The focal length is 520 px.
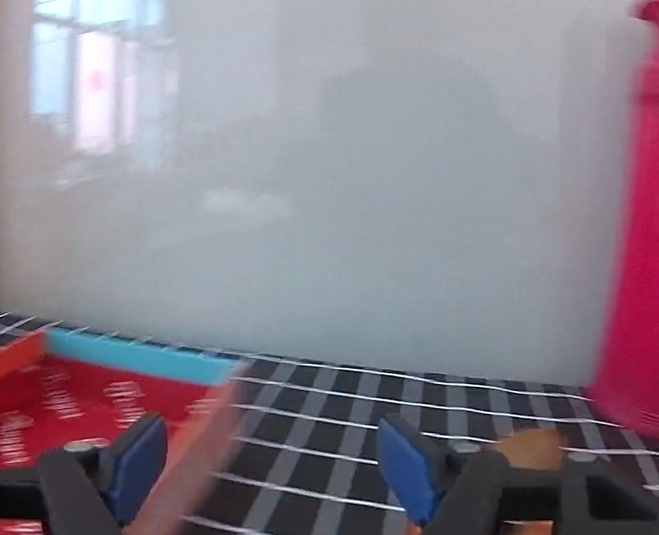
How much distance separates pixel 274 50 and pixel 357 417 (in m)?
0.353

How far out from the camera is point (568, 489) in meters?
0.076

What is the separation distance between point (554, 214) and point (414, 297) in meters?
0.163

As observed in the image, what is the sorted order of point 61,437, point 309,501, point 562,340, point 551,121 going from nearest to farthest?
point 309,501, point 61,437, point 551,121, point 562,340

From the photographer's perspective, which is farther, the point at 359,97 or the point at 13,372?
the point at 359,97

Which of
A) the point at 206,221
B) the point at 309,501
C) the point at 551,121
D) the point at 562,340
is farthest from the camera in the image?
the point at 206,221

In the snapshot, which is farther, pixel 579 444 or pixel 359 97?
pixel 359 97

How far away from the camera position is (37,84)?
21.44 inches

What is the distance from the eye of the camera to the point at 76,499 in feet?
0.223

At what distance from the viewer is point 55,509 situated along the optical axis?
0.210 ft

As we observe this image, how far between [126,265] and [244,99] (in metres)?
0.227

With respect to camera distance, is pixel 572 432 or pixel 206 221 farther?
pixel 206 221

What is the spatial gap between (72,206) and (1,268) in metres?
0.152

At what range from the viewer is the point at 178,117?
0.525 metres

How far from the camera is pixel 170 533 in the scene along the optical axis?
0.805ft

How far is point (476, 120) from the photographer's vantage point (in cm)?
47.8

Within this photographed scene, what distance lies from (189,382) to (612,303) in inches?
14.47

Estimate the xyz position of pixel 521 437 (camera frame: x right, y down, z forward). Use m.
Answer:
(0.120, 0.102, 0.299)

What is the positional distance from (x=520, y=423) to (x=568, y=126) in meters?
0.277

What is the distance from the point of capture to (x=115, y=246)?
56.6 centimetres

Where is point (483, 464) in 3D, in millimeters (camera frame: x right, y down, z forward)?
(28, 34, 86)

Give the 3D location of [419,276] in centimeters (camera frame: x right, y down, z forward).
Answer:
(8.8, 0.8, 51.5)

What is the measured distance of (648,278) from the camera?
38.7cm
